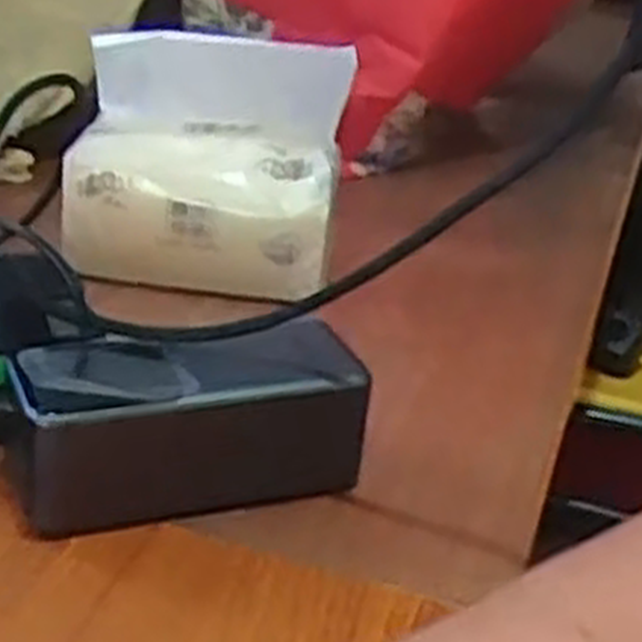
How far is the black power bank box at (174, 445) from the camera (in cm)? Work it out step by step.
Endpoints: (9, 448), (370, 400)
Physical size ≈ 13.7 cm
Apparent size = sqrt((370 - 9)^2 + (448 - 400)^2) = 364 px
Focal length ≈ 1210 px
Distance = focal length * physical size / apparent size = 1210 * 13.7 / 364 = 45.5 cm
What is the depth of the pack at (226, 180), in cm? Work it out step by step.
Endpoints: (63, 164), (339, 164)
Physical size ≈ 13.9 cm
Apparent size = 339 - 63 = 276 px
Distance = focal length * physical size / apparent size = 1210 * 13.9 / 276 = 60.9 cm
